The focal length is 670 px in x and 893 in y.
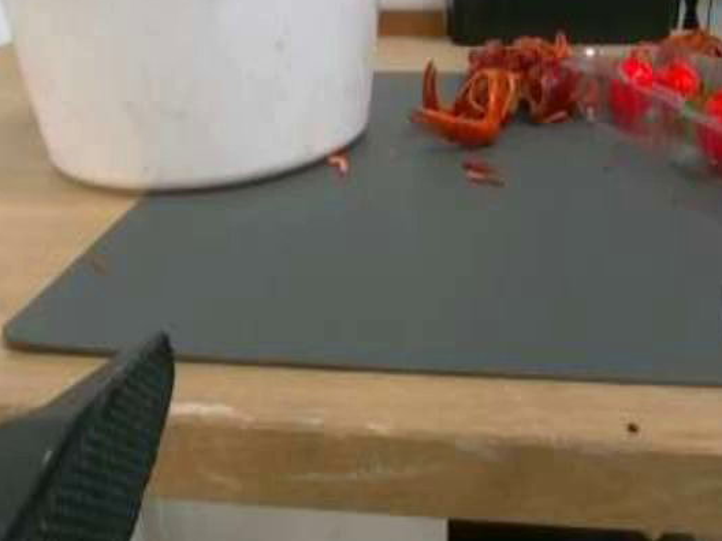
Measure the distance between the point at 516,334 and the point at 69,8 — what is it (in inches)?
8.67

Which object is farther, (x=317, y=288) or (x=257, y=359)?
(x=317, y=288)

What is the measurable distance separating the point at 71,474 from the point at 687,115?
1.055 ft

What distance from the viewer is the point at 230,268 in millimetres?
260

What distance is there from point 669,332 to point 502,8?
19.54 inches

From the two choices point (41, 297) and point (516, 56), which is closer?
point (41, 297)

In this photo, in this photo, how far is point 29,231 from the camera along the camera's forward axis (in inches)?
11.94

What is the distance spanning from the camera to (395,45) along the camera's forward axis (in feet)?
2.221

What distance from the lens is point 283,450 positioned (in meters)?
0.185

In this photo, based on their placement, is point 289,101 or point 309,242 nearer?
point 309,242

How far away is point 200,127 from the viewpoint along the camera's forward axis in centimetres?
31.6

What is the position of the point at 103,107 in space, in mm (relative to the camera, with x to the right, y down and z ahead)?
(-120, -57, 315)

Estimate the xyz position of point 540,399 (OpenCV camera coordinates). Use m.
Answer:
(0.051, 0.027, 0.187)

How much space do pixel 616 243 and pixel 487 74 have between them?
0.521 ft

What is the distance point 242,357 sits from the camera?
0.208 m

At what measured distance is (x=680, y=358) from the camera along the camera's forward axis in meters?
0.197

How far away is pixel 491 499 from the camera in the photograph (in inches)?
7.06

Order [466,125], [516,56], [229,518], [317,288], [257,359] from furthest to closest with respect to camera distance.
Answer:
[229,518]
[516,56]
[466,125]
[317,288]
[257,359]

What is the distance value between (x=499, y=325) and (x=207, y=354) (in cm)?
9.4

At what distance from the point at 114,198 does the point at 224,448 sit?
0.575 feet

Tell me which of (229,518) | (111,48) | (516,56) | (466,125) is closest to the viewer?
(111,48)

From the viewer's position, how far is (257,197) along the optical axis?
320mm

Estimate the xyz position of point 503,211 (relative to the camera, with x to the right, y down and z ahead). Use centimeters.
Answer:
(6.4, -2.0, 29.8)
